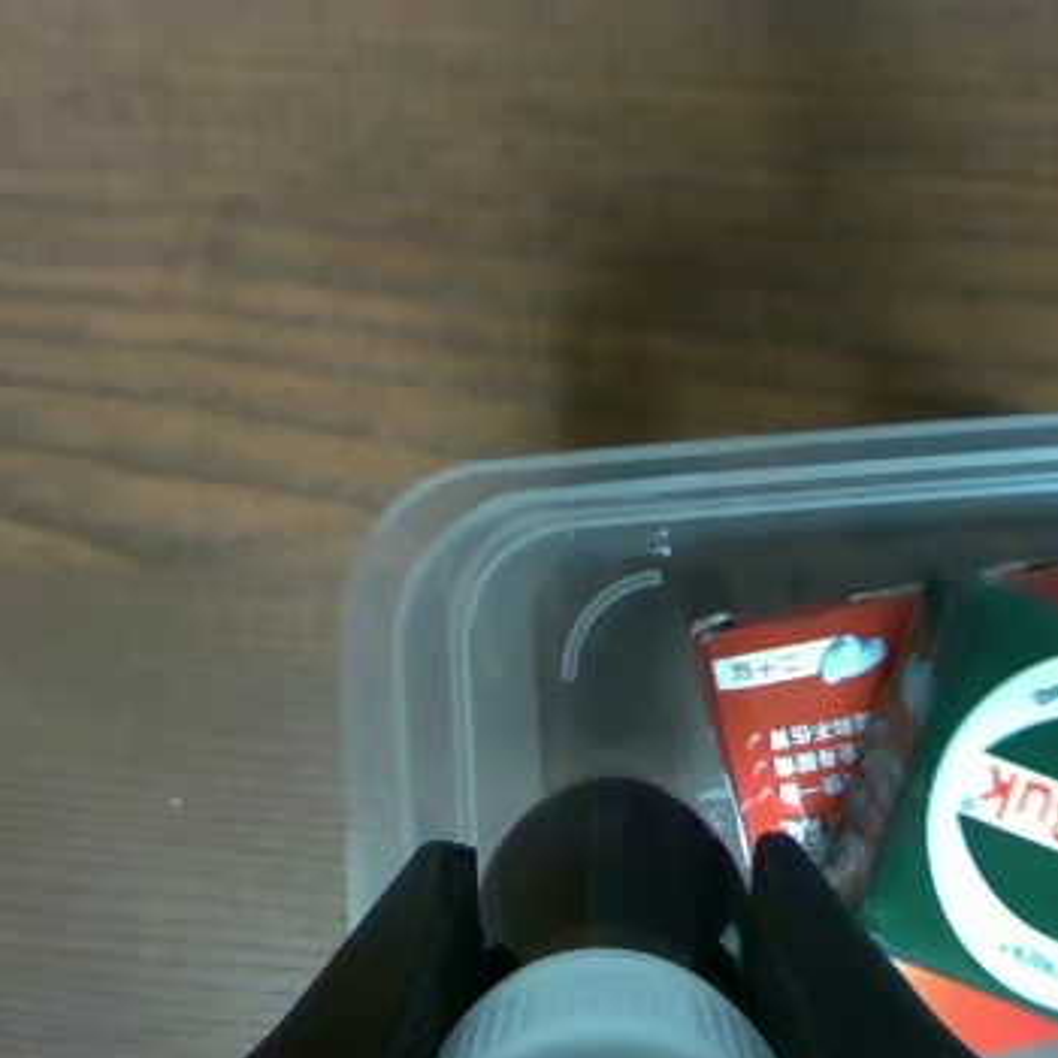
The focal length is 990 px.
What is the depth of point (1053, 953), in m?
0.148
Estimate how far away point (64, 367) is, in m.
0.225
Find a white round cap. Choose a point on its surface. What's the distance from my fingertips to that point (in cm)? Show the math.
Where the fingertips would meet: pixel (575, 893), depth ≈ 9.5 cm
White round cap: pixel (597, 1017), depth ≈ 6.7 cm
Ahead = object depth - fingertip depth = 6.7 - 9.5 = -2.8 cm
Right of the fingertips ≈ 0.2 cm
Down from the fingertips ≈ -0.2 cm
Distance = √(ahead² + right² + down²) = √((-2.8)² + 0.2² + (-0.2)²) = 2.8 cm
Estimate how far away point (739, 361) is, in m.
0.217
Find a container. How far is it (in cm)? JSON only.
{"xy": [545, 563], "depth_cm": 21.6}
